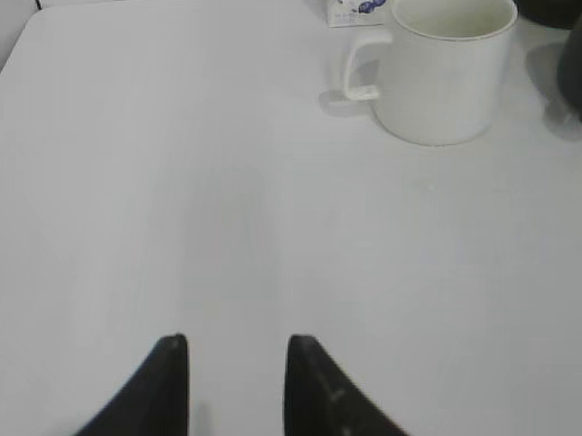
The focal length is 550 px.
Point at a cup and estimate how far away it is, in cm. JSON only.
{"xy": [441, 61], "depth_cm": 35.9}
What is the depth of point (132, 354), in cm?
32.2
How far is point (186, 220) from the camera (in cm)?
38.9
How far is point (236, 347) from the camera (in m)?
0.319
